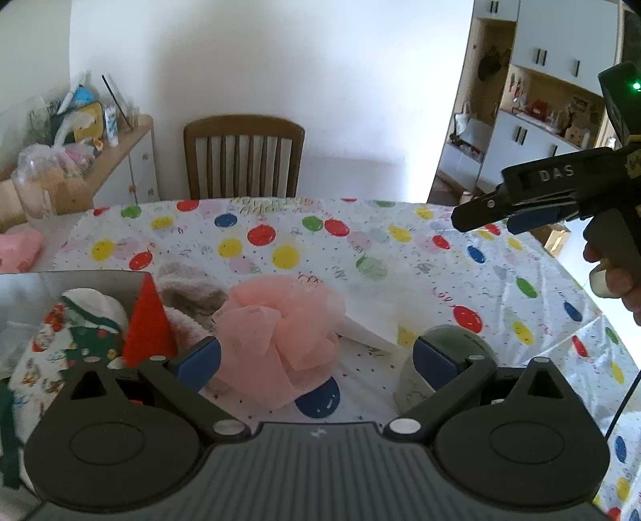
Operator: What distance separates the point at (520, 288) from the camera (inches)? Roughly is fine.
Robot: Its depth is about 17 in.
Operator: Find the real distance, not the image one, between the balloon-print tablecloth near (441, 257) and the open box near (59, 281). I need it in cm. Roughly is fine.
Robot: That's roughly 51 cm.
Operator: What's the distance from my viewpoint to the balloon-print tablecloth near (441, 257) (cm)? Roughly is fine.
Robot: 46 cm, roughly.
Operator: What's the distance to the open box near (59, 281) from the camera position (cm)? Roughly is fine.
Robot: Roughly 20 cm from the viewpoint.
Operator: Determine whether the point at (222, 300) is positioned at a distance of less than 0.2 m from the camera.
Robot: No
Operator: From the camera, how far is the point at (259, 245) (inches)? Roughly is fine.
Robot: Approximately 17 in.
